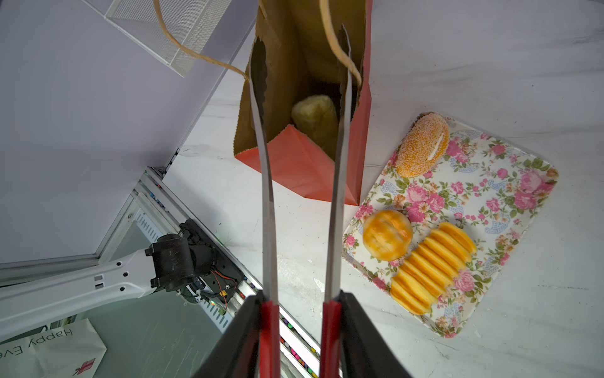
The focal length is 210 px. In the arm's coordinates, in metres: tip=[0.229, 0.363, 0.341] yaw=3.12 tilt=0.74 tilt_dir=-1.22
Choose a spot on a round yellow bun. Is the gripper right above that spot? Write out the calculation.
Round yellow bun: at (387, 227)
Spot straight below the gripper: (354, 252)
Offset right in the picture ~ 0.057 m
Offset up in the picture ~ 0.041 m
Picture right, in the arm's axes = (cos(yaw), sin(yaw)) = (cos(3.12), sin(3.12)) = (-1.000, 0.022)
Picture up, in the arm's axes = (-sin(yaw), cos(yaw)) = (-0.022, -1.000)
Move = offset right * picture right + offset up * picture up = 0.057 * (-1.000, 0.022) + 0.041 * (-0.022, -1.000) = (-0.058, -0.040) m
Target = tip + move = (0.229, 0.363) + (-0.058, -0.040) = (0.171, 0.323) m
Length of the move = sqrt((-0.058)**2 + (-0.040)**2) = 0.070 m
Lined up (within 0.02 m)? 0.070 >= 0.02, so no
